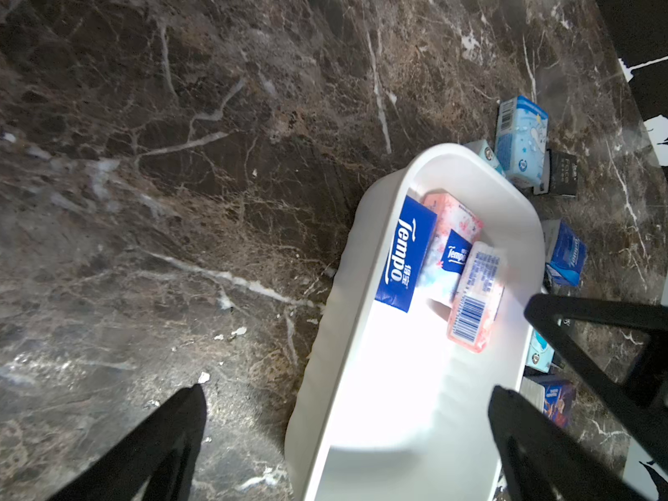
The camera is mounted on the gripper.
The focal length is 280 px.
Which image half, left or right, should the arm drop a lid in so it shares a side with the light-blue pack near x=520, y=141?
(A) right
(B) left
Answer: (A)
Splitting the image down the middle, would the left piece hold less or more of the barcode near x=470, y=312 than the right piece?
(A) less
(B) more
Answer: (A)
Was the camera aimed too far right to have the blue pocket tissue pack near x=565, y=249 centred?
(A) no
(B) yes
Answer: (A)
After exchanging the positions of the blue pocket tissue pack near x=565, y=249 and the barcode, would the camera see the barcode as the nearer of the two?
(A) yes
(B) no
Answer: (B)
